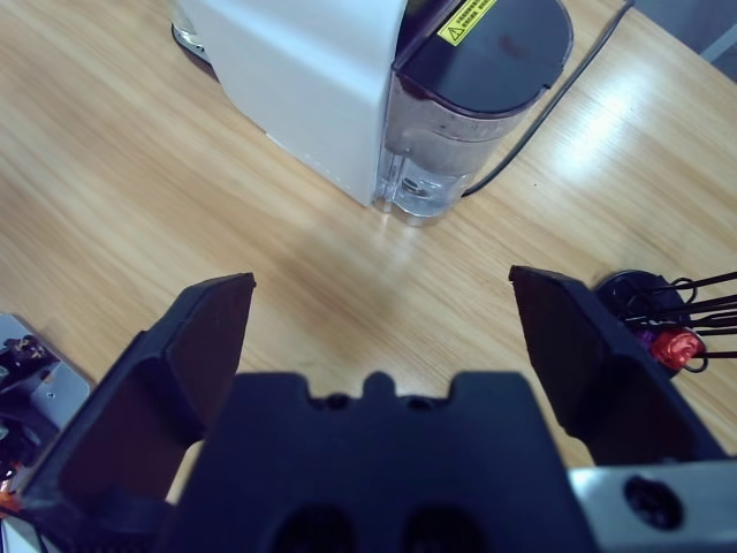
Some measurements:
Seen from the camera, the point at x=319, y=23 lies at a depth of 17.5 cm.
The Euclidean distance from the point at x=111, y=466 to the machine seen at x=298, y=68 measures 22.8 cm.
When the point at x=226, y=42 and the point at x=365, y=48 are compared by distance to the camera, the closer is the point at x=365, y=48.
